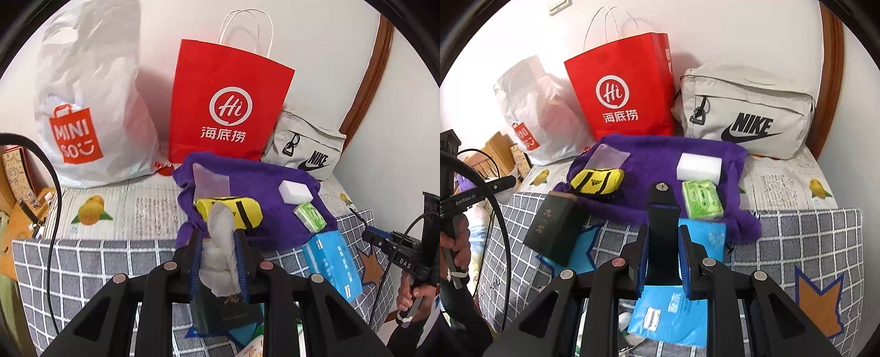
<question>how far away is the purple towel located at (660, 153) from the blue tissue pack located at (673, 316)
I need it in inches. Return JSON.</question>
<answer>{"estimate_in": 12.8}</answer>
<question>Tell me the distance between the camera and the blue tissue pack located at (673, 316). I need it in inches. Return JSON.</question>
<answer>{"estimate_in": 5.3}</answer>
<question>I'd like to know which is nearer the camera: the white sponge located at (698, 166) or the green tissue pack located at (703, 198). Return JSON.</question>
<answer>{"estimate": "green tissue pack"}</answer>
<question>Quick check: how far is the black flat strip located at (661, 208) from the red paper bag located at (621, 90), in inches? Return JSON.</question>
<answer>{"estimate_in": 12.2}</answer>
<question>Depth of the beige Nike bag located at (745, 110) from the viewer, in inches? Return JSON.</question>
<answer>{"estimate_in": 11.5}</answer>
<question>Which of the black flat strip located at (661, 208) or the purple towel located at (660, 153) is the shorter distance from the camera? Return JSON.</question>
<answer>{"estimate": "black flat strip"}</answer>
<question>Quick one: depth of point (716, 306), in inches? Return JSON.</question>
<answer>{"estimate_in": 1.9}</answer>
<question>Given 20 inches, is the dark green tin located at (553, 227) nearer the camera than that? Return JSON.</question>
<answer>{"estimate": true}</answer>
